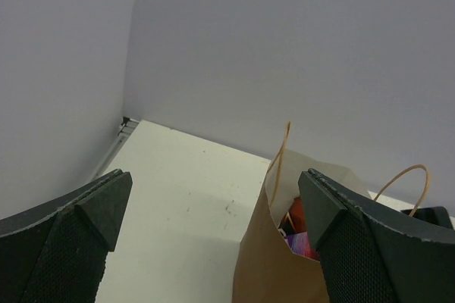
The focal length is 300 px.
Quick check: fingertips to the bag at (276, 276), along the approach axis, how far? Roughly 3.3cm
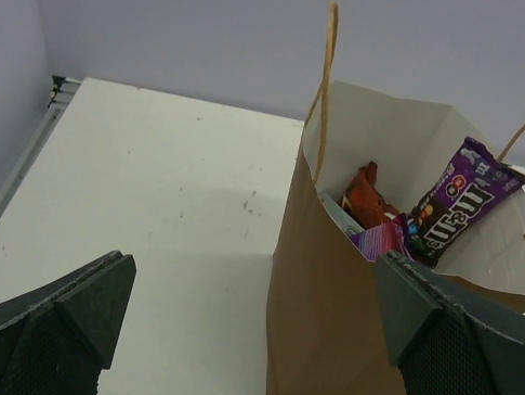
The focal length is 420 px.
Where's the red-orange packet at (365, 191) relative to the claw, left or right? Right
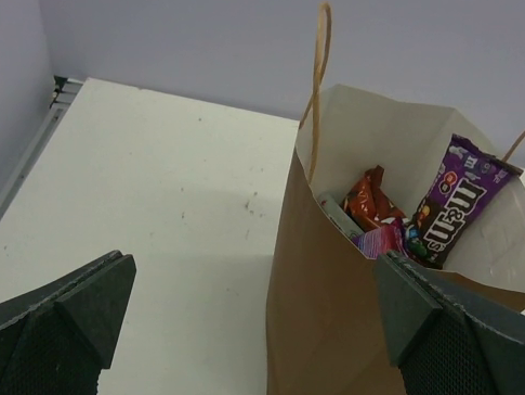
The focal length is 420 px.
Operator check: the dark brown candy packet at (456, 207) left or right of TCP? Right
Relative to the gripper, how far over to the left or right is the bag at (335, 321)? Right by 5.1cm
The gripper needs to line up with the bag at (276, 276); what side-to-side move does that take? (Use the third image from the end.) Right by 6.7cm
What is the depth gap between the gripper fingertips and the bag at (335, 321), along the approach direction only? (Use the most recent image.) Roughly 5.1cm
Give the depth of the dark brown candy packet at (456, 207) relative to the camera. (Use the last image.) Roughly 34.4cm
